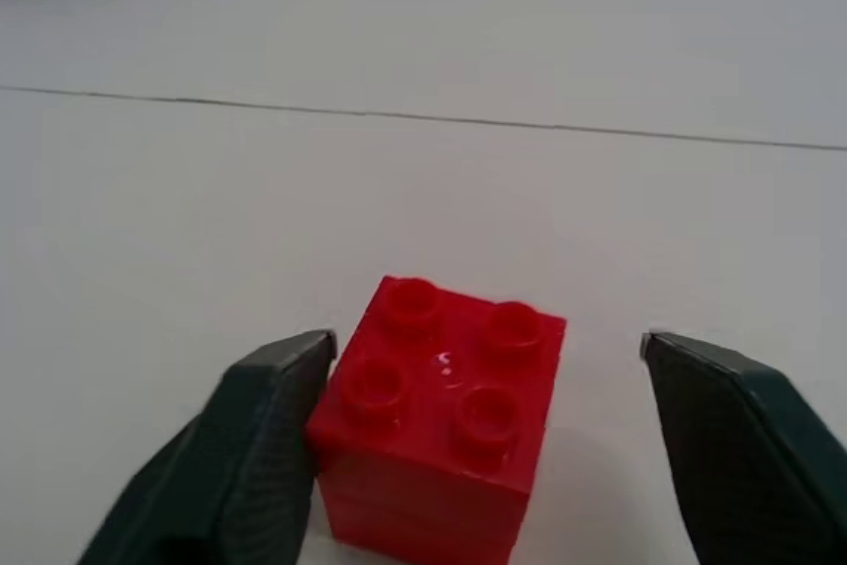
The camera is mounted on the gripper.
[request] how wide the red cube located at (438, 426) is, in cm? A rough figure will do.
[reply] Close to 3 cm.
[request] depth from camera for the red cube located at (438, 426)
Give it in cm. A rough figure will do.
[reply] Estimated at 8 cm.
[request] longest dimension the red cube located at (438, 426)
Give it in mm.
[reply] I'd guess 45 mm.
